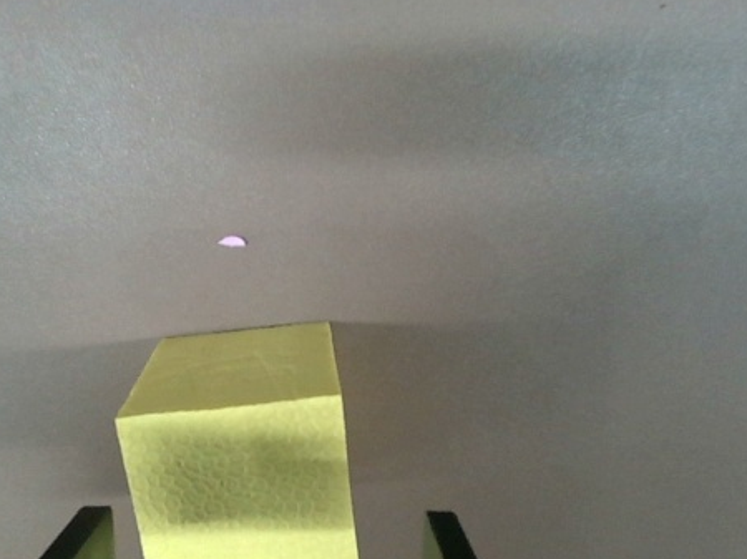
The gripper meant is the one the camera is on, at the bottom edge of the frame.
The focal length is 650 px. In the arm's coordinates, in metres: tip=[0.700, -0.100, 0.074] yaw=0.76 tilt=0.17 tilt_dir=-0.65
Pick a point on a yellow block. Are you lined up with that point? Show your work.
Yellow block: at (243, 461)
Spot straight below the gripper: (270, 522)
Offset right in the picture ≈ -0.007 m
Offset up in the picture ≈ 0.019 m
Picture right, in the arm's axes = (cos(yaw), sin(yaw)) = (cos(0.76), sin(0.76)) = (0.725, 0.689)
Picture up, in the arm's axes = (-sin(yaw), cos(yaw)) = (-0.689, 0.725)
Move = offset right * picture right + offset up * picture up = -0.007 * (0.725, 0.689) + 0.019 * (-0.689, 0.725) = (-0.018, 0.009) m
Goal = tip + move = (0.700, -0.100) + (-0.018, 0.009) = (0.682, -0.091) m
Length of the move = sqrt((-0.018)^2 + 0.009^2) = 0.02012 m
Lined up (within 0.02 m)? 0.02012 >= 0.02, so no
